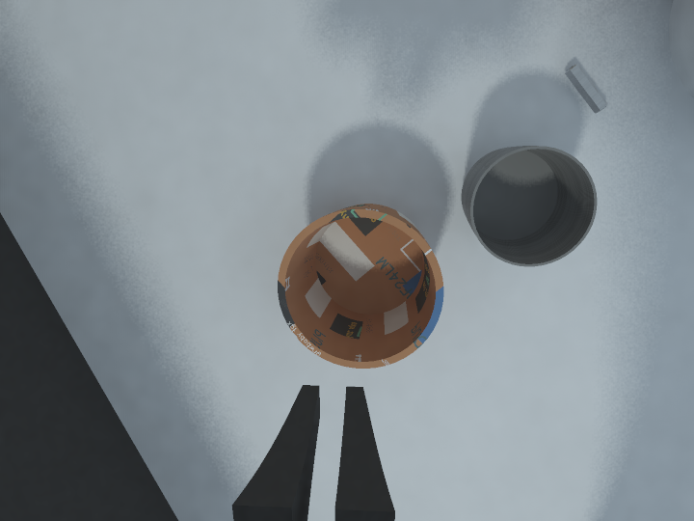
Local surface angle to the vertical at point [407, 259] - 90°
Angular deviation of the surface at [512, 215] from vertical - 90°
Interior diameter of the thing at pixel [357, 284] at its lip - 3.3 inches
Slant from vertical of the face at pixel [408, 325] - 5°
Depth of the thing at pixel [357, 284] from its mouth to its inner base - 2.5 inches
